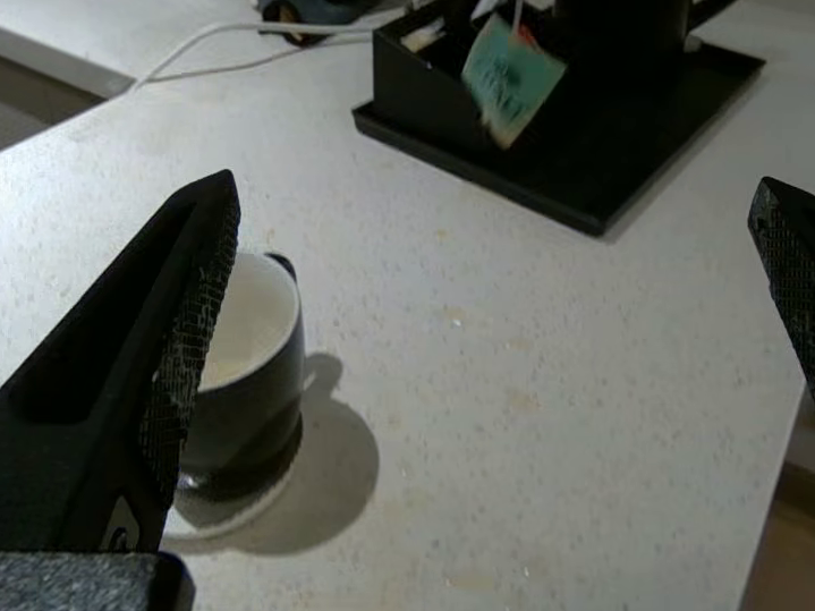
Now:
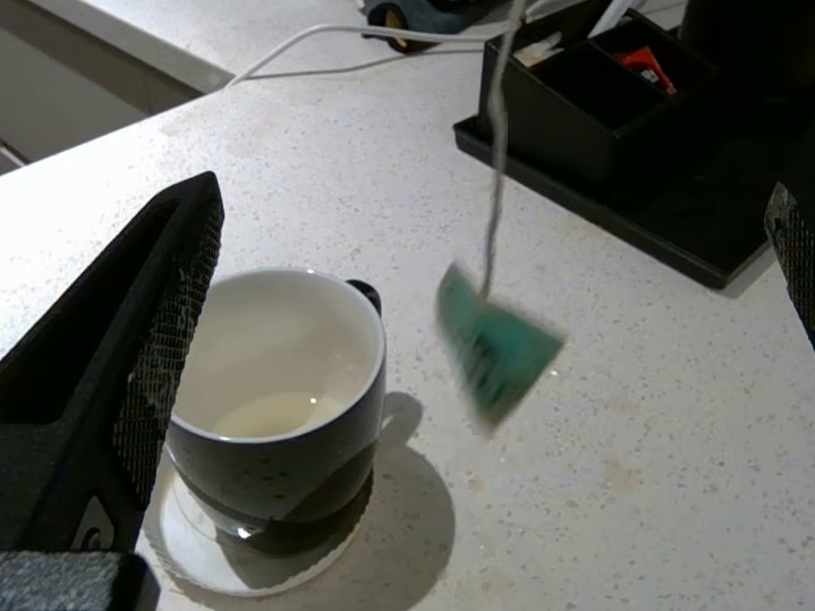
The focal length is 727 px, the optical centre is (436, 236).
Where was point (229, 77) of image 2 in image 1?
[131, 81]
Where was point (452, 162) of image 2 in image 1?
[354, 145]
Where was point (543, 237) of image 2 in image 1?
[441, 205]
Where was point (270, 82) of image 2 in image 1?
[173, 83]
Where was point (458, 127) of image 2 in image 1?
[357, 112]
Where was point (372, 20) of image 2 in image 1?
[267, 17]
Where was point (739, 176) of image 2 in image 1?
[613, 136]
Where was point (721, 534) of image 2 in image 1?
[606, 438]
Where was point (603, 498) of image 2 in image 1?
[506, 421]
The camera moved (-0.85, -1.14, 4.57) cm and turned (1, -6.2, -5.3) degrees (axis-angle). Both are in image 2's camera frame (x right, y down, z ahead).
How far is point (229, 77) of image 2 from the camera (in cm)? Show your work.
In image 1: (131, 81)
Lens distortion: small
Without the rotation = (131, 81) rotated by (-1, 6.2, 5.3) degrees = (235, 77)
Disparity in x = 235 - 229 = 6 px, too small to triangulate
Depth ≈ 67.1 cm
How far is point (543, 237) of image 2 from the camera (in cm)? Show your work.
In image 1: (441, 205)
Lens distortion: small
Without the rotation = (441, 205) rotated by (-1, 6.2, 5.3) degrees = (522, 222)
Disparity in x = 522 - 543 = -21 px
Pixels from centre = 522 - 436 = 86 px
Depth = (focal length × move right - pixels from centre × move ahead) / disparity = (727 × (-0.85) - 86 × 4.57) / (-21) = (-617.95 - 393.02) / (-21) = -1010.97 / (-21) = 48.1 cm
